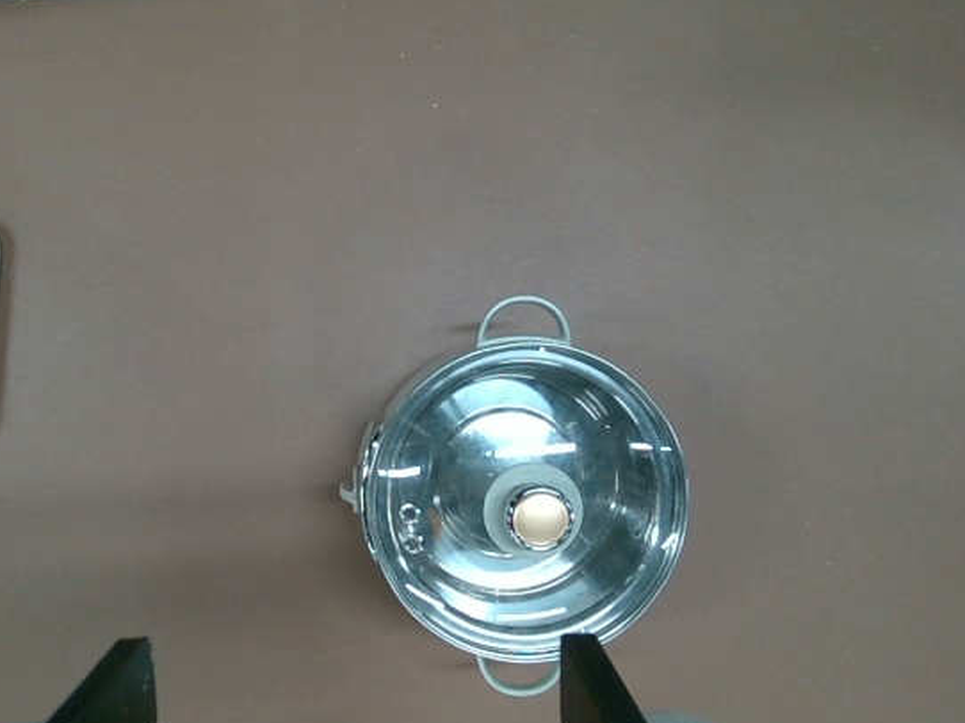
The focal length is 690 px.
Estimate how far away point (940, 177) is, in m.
0.632
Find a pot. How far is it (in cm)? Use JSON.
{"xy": [515, 490], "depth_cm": 46.9}
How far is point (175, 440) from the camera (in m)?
0.641
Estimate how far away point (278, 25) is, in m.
0.632
